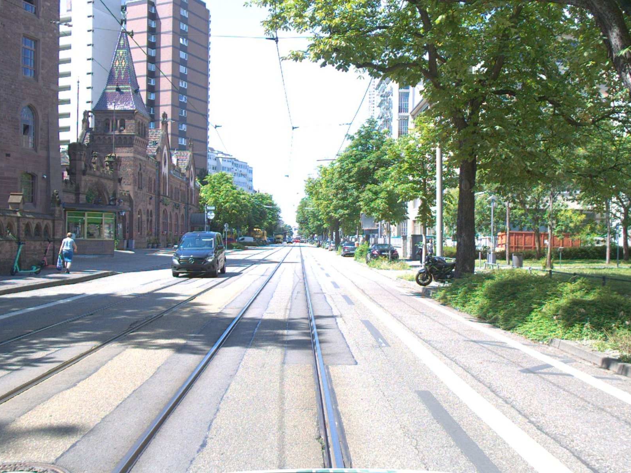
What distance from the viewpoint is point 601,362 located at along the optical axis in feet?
29.4

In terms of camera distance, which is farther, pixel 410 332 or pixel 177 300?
pixel 177 300

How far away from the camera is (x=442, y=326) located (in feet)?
39.2

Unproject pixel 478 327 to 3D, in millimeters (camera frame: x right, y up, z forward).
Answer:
(3170, -1686, 12371)

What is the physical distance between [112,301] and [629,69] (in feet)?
40.2

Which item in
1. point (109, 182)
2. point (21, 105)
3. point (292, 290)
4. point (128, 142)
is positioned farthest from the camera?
point (128, 142)

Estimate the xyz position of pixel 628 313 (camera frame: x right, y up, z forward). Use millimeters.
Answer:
(5215, -1220, 10647)

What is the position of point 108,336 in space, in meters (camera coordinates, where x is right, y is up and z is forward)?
(-3.28, -1.50, 10.07)

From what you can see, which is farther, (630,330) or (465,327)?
(465,327)

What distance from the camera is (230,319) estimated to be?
492 inches

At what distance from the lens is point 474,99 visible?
65.6 ft

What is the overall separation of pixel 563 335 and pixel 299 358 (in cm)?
476

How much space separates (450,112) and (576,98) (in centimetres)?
329

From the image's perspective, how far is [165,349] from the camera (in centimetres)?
889

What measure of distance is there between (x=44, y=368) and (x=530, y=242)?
175ft

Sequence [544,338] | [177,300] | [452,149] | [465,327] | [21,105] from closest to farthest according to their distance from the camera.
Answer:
1. [544,338]
2. [465,327]
3. [177,300]
4. [452,149]
5. [21,105]

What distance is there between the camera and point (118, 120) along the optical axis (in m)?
56.8

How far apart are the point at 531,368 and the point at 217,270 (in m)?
19.4

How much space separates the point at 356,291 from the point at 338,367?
1244cm

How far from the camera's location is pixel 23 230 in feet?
80.9

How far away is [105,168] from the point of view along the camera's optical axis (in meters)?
57.0

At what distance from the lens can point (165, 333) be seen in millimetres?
10318

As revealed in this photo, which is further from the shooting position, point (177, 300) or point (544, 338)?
point (177, 300)
